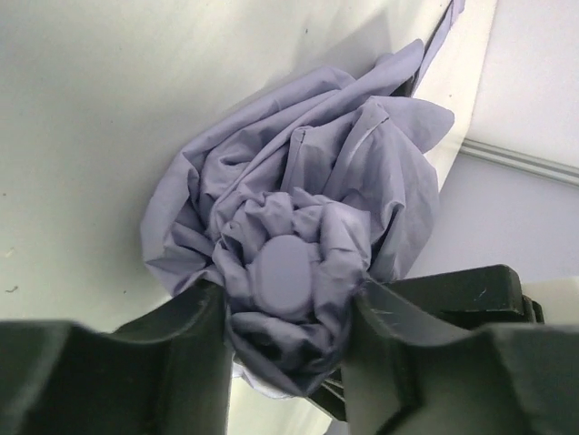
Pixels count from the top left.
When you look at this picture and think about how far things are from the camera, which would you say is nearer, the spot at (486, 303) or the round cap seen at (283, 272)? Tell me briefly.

That would be the round cap seen at (283, 272).

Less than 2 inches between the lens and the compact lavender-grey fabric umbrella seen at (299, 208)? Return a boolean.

false

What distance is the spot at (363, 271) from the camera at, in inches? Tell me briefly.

It's about 4.4 inches away.

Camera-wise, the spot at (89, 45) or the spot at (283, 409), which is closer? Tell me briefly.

The spot at (89, 45) is closest.

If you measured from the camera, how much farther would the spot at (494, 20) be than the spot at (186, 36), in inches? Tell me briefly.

Roughly 16.3 inches.

